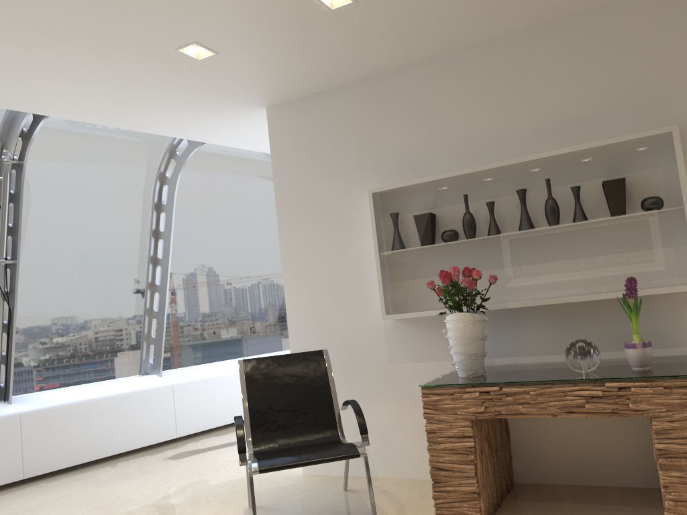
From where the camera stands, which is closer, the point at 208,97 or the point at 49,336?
the point at 208,97

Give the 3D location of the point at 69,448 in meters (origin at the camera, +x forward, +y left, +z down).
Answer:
(5.50, 2.53, 1.76)

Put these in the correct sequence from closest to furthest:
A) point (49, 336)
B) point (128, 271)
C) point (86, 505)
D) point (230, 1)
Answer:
point (230, 1) → point (86, 505) → point (49, 336) → point (128, 271)

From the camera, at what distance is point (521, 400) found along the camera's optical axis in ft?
10.0

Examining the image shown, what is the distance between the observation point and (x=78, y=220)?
5908 millimetres

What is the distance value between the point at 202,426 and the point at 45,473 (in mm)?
1679

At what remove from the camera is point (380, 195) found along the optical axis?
4.13 m

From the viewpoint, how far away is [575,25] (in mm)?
3718

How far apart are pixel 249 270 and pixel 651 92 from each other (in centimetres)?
526

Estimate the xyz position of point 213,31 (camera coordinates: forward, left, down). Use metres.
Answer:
(3.45, 0.76, -1.31)

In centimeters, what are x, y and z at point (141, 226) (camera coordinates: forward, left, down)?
(642, 218, -33)

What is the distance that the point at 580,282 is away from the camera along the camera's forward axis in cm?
351

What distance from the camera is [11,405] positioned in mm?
5339

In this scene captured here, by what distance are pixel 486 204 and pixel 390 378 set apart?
1.41m

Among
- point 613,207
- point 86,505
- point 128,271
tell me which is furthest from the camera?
point 128,271

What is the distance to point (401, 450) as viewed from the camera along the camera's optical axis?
13.7ft

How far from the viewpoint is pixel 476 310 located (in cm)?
353

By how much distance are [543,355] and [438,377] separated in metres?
0.73

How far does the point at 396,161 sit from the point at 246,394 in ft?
6.30

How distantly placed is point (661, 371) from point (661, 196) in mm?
1024

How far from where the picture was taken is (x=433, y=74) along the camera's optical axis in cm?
415

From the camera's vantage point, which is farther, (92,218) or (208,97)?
(92,218)
